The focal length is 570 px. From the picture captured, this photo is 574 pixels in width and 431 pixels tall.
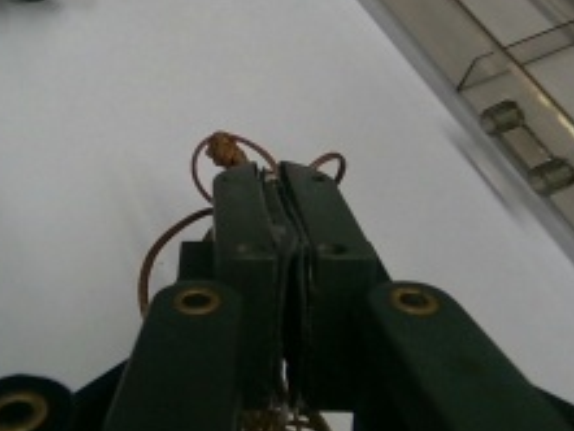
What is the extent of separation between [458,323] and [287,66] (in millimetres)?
164

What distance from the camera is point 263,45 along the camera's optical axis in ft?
0.731

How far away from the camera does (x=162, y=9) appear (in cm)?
22.6

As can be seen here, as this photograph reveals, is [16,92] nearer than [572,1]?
Yes

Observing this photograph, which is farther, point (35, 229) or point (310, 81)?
point (310, 81)

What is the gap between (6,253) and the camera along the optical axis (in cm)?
17.1

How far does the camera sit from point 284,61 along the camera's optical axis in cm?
22.0

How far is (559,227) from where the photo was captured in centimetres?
20.0

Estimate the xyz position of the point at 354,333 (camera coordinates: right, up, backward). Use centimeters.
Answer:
(0.9, -1.6, -8.0)

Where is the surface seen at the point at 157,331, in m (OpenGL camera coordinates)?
(-0.016, -0.014, -0.067)

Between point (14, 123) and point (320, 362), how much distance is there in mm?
160

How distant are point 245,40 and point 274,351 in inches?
6.57

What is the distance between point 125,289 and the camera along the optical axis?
0.171m

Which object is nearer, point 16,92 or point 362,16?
point 16,92

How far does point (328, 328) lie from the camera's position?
82 mm

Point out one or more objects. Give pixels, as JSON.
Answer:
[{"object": "wire jewellery", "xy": [224, 151]}]

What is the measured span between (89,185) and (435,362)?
0.488 feet

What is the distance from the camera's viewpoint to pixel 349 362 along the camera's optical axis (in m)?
0.083
